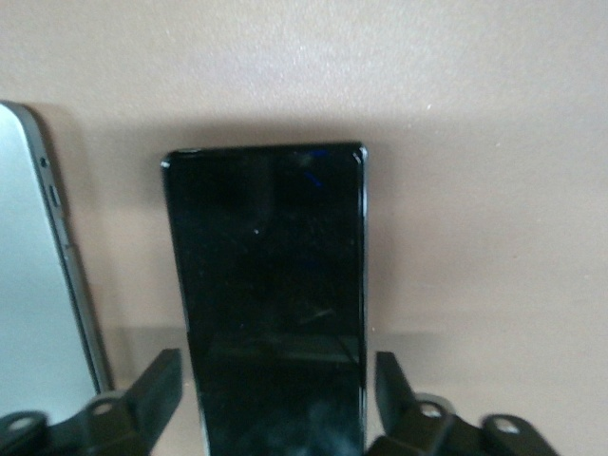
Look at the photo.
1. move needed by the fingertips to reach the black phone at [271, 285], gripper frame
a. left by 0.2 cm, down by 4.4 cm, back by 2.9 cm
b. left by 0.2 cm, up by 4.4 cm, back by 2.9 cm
b.
